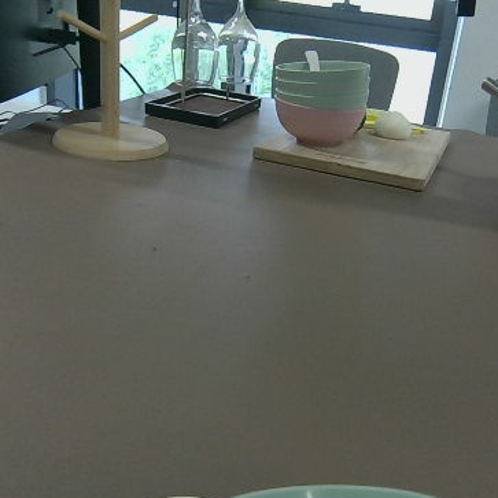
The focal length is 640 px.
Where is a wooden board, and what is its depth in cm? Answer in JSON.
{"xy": [402, 163], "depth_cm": 85.7}
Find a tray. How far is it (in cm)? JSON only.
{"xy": [207, 106], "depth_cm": 106.1}
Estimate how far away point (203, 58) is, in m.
1.123
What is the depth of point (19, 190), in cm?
65.9
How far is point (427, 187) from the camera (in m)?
0.822
